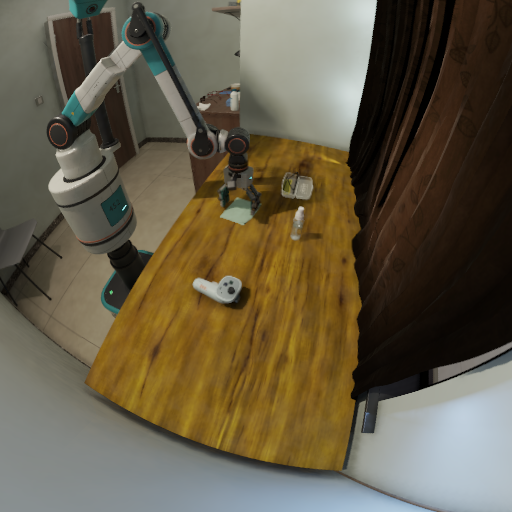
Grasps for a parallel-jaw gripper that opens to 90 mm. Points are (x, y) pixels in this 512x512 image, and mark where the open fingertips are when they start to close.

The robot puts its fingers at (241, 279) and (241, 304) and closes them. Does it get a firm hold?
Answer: No

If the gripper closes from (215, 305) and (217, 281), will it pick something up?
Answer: Yes

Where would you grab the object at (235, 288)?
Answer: [[215, 307], [218, 280]]

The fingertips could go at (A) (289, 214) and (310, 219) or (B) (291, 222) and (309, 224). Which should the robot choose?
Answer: A

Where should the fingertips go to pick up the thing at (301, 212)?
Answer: [[290, 216], [308, 217]]

